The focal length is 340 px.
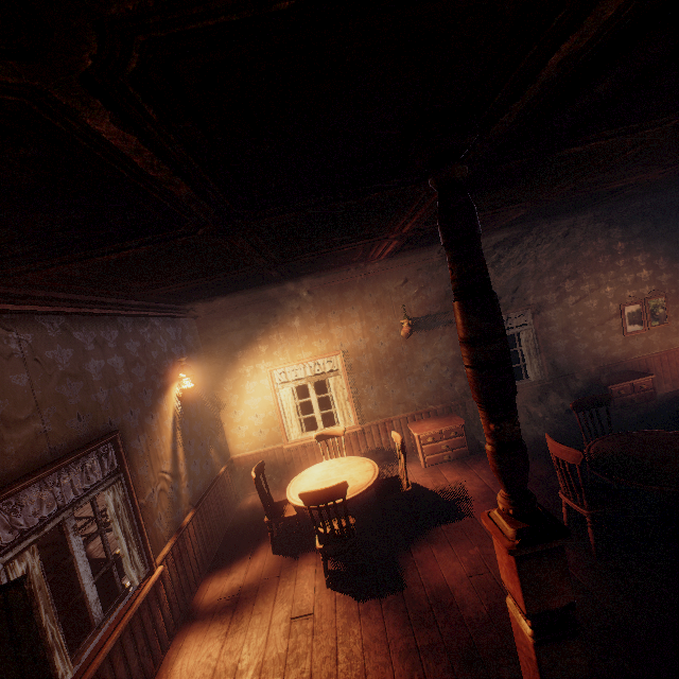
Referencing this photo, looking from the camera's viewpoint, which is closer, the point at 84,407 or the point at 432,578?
the point at 84,407

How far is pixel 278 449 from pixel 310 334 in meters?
2.42

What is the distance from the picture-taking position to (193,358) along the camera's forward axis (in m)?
6.25

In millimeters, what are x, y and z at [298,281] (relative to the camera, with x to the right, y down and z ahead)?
(-787, -1114, 6539)

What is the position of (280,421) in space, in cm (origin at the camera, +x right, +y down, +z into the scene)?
(-118, 165, 682)

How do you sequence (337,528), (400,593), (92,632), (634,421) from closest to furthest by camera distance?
(92,632), (400,593), (337,528), (634,421)

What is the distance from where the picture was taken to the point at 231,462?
678 cm

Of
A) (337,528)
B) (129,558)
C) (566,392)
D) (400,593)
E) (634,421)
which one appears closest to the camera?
(129,558)

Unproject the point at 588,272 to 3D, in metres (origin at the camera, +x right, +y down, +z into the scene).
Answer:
(5.09, -1.38, 6.95)

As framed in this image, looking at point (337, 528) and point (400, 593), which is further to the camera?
point (337, 528)

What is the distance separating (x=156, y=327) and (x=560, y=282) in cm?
758

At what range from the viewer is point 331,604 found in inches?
149

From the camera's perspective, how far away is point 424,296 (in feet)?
22.5

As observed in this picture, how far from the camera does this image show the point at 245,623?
381 centimetres

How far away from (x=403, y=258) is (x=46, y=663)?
656cm

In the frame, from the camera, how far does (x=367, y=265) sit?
661 centimetres

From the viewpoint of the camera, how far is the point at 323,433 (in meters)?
6.05

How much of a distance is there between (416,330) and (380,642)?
492 cm

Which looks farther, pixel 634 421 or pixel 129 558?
pixel 634 421

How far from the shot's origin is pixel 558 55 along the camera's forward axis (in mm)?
1452

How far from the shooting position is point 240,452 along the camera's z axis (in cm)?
691

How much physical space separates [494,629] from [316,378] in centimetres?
458

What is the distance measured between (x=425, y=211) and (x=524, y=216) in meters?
2.72
